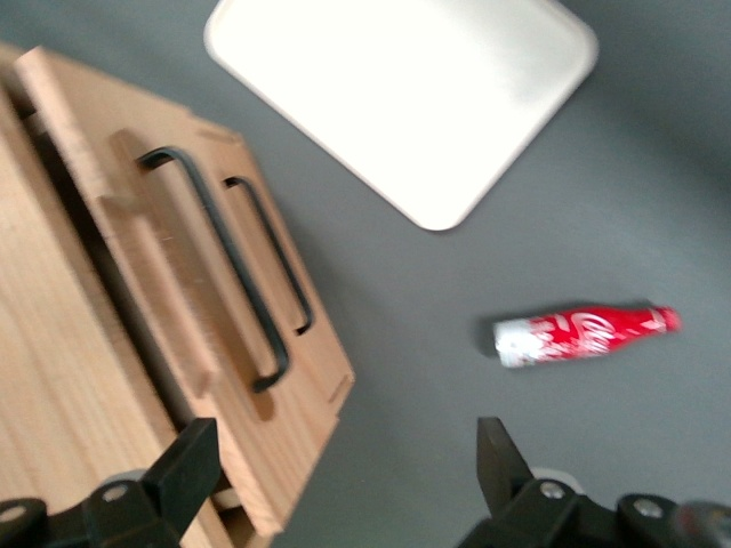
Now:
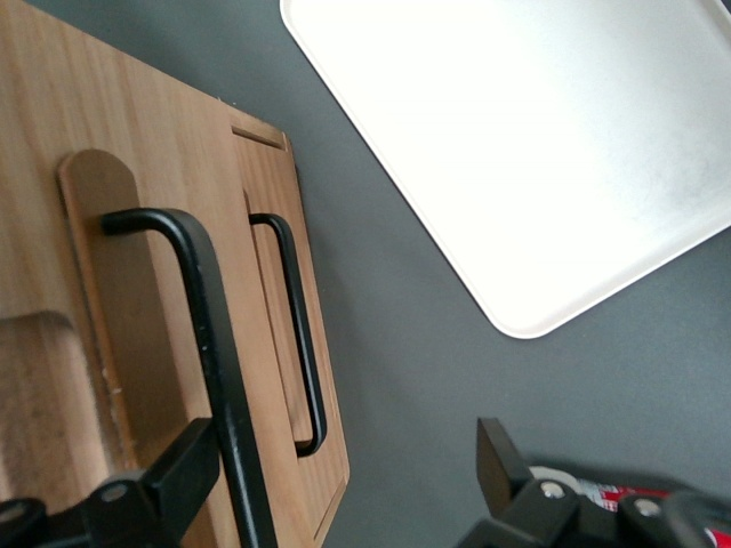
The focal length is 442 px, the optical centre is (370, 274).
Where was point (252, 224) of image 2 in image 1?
[229, 187]
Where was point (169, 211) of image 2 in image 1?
[173, 154]
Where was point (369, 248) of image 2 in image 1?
[318, 199]
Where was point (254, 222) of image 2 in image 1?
[230, 185]
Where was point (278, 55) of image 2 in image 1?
[214, 82]
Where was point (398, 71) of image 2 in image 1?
[301, 68]
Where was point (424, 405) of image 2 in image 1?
[391, 303]
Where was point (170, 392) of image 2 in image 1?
[198, 256]
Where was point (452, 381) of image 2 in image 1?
[406, 278]
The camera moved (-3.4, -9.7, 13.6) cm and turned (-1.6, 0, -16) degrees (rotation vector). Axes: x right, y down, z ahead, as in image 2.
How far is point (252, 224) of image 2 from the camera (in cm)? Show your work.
Match in image 1: (229, 187)
Lens distortion: small
With the camera's turn undone = (229, 187) rotated by (1.6, 0, 16) degrees = (259, 138)
Parallax in y = 138 - 224 = -86 px
Pixels from centre = 138 - 274 = -136 px
Depth = (focal length × move down - pixels from centre × move ahead) / parallax = (442 × (-9.7) - (-136) × 13.6) / (-86) = (-4287.4 - (-1849.6)) / (-86) = -2437.8 / (-86) = 28.3 cm
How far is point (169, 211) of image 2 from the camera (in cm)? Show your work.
Match in image 1: (173, 154)
Lens distortion: small
With the camera's turn undone = (173, 154) rotated by (1.6, 0, 16) degrees = (214, 90)
Parallax in y = 90 - 211 = -121 px
Pixels from centre = 90 - 274 = -184 px
Depth = (focal length × move down - pixels from centre × move ahead) / parallax = (442 × (-9.7) - (-184) × 13.6) / (-121) = (-4287.4 - (-2502.4)) / (-121) = -1785 / (-121) = 14.8 cm
